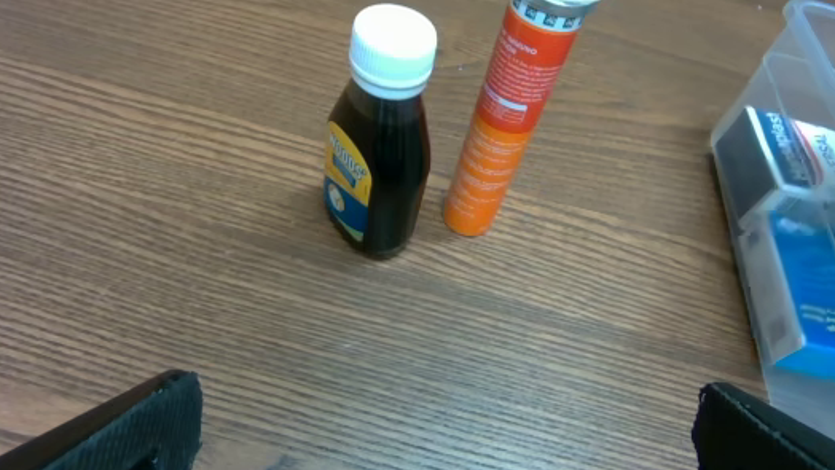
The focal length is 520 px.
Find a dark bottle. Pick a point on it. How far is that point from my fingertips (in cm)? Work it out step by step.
Where the fingertips would meet: pixel (441, 401), depth ≈ 9.5 cm
Dark bottle: pixel (376, 153), depth ≈ 20.1 cm
Forward = object depth - fingertip depth = 20.1 - 9.5 = 10.6 cm
Right of the fingertips ≈ -2.6 cm
Down from the fingertips ≈ -5.9 cm
Distance = sqrt(forward^2 + right^2 + down^2) = sqrt(10.6^2 + (-2.6)^2 + (-5.9)^2) = 12.4 cm
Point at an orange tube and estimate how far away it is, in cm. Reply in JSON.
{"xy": [517, 90], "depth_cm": 19.9}
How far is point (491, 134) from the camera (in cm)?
21.8
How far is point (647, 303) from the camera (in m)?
0.269
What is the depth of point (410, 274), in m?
0.250
